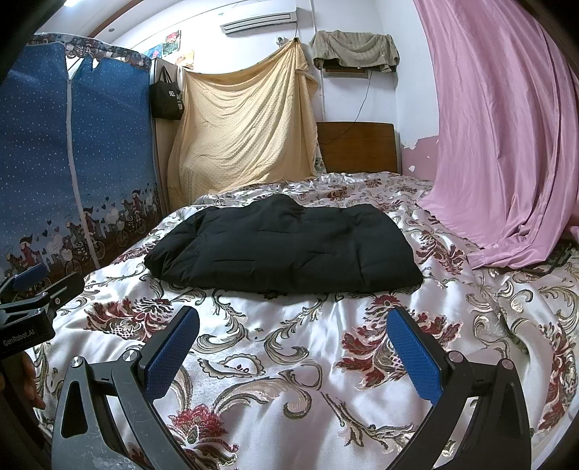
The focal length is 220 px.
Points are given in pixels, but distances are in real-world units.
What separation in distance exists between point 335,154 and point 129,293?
1.85m

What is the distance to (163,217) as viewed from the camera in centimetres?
141.2

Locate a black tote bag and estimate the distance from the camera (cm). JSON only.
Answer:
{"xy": [167, 95], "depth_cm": 116.6}

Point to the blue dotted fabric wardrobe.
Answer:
[76, 152]

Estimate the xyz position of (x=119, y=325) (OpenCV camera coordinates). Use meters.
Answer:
(-0.264, 0.123, 0.250)

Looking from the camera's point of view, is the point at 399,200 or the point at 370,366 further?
the point at 399,200

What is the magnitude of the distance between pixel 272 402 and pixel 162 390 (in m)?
0.10

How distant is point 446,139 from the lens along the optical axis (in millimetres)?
743

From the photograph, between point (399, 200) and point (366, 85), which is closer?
point (399, 200)

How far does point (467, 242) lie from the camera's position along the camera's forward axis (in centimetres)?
46.5

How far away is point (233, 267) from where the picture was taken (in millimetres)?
355

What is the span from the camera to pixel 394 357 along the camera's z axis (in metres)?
0.22

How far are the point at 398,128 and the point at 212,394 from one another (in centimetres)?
223.4

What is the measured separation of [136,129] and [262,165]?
91.5cm

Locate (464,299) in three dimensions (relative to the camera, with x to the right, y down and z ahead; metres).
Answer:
(0.244, 0.077, 0.240)

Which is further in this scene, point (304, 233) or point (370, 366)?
point (304, 233)

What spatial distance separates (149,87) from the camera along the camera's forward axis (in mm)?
1058

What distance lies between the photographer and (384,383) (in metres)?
0.17

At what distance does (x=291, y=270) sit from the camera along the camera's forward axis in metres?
0.34
